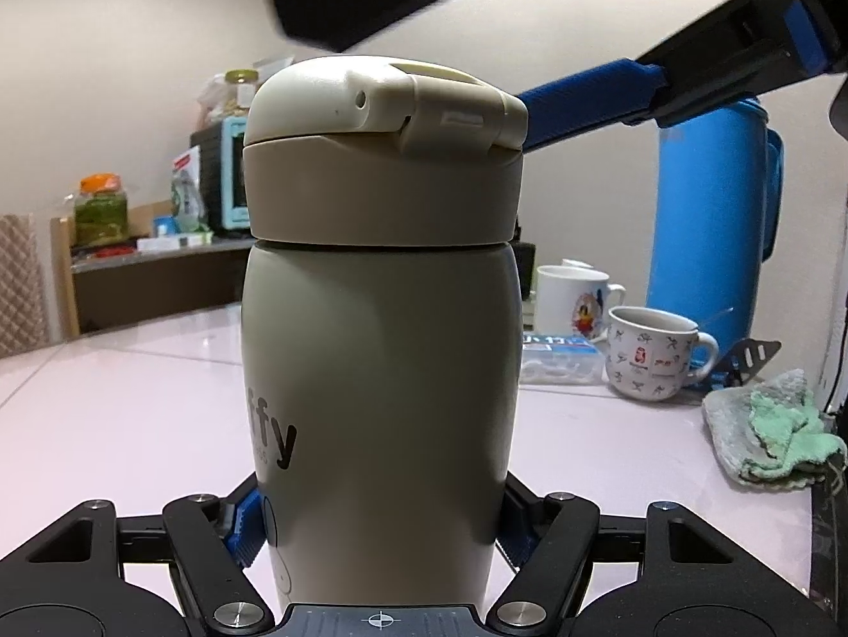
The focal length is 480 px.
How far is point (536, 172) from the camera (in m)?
1.012
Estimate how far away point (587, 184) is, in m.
0.940
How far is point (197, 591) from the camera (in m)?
0.066
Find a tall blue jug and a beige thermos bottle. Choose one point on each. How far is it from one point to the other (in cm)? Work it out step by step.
Tall blue jug: at (722, 162), depth ≈ 32.8 cm
Beige thermos bottle: at (383, 171), depth ≈ 7.4 cm
Gap in the image plane ≈ 34.1 cm
Depth gap = 32.8 - 7.4 = 25.4 cm
Distance = √(gap in the image plane² + depth gap²) = √(34.1² + 25.4²) = 42.5 cm
